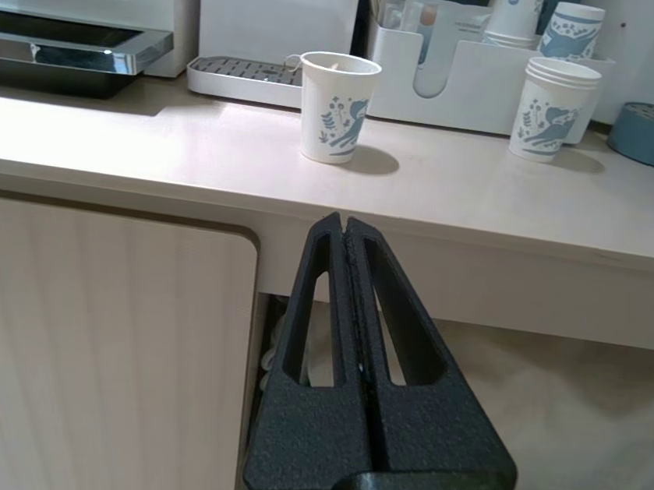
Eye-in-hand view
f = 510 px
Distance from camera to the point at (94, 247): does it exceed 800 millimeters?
no

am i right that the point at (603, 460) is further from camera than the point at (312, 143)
yes

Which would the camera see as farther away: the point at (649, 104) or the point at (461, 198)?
point at (649, 104)

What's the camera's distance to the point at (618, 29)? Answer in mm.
673

